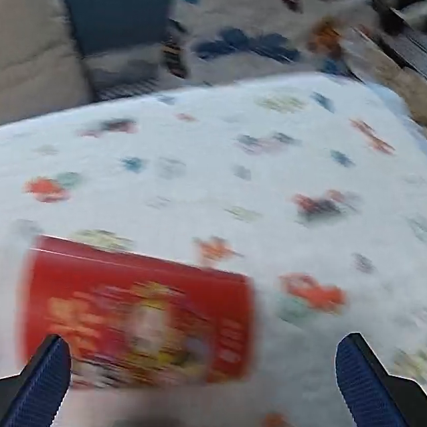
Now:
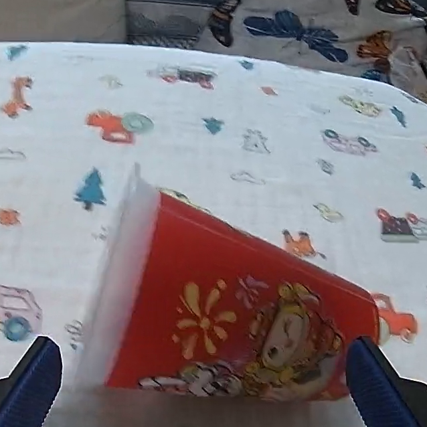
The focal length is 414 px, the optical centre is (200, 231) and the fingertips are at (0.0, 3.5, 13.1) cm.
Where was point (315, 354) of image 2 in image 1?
[184, 339]
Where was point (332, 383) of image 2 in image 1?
[217, 362]
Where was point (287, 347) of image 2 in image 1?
[155, 336]
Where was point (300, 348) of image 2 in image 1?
[167, 335]
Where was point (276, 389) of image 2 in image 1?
[162, 373]
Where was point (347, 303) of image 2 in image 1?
[218, 291]
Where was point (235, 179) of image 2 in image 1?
[152, 206]
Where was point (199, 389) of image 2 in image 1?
[100, 382]
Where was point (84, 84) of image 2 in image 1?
[25, 158]
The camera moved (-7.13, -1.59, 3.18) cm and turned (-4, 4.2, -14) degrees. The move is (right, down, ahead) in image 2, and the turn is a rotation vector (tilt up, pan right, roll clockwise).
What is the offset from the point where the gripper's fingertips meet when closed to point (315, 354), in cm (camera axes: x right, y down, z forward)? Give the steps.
Same point in image 1: (184, 339)
Lens distortion: significant, but it mostly cancels in the depth
Without the rotation = (184, 339) rotated by (4, -4.2, 14) degrees = (132, 299)
Disparity in x = 132 - 315 = -183 px
Pixels from centre = 132 - 200 = -68 px
Depth = (focal length * move right - pixels from centre * move ahead) / disparity = (414 * (-7.13) - (-68) * 3.18) / (-183) = (-2951.82 - (-216.24)) / (-183) = -2735.58 / (-183) = 14.9 cm
Right of the camera ≈ 4.4 cm
Down from the camera ≈ 4.7 cm
From the fingertips = (right, down, depth) - fingertips = (4.4, 4.7, 14.9) - (0.0, 3.5, 13.1) = (4.4, 1.2, 1.8) cm
Between the fingers? maybe
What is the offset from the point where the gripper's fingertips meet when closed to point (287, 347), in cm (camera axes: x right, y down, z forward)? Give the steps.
Same point in image 1: (155, 336)
Lens distortion: small
Without the rotation = (155, 336) rotated by (4, -4.2, 14) degrees = (104, 290)
Disparity in x = 104 - 287 = -183 px
Pixels from centre = 104 - 200 = -96 px
Depth = (focal length * move right - pixels from centre * move ahead) / disparity = (414 * (-7.13) - (-96) * 3.18) / (-183) = (-2951.82 - (-305.28)) / (-183) = -2646.54 / (-183) = 14.5 cm
Right of the camera ≈ 3.2 cm
Down from the camera ≈ 4.2 cm
From the fingertips = (right, down, depth) - fingertips = (3.2, 4.2, 14.5) - (0.0, 3.5, 13.1) = (3.2, 0.7, 1.4) cm
Between the fingers? maybe
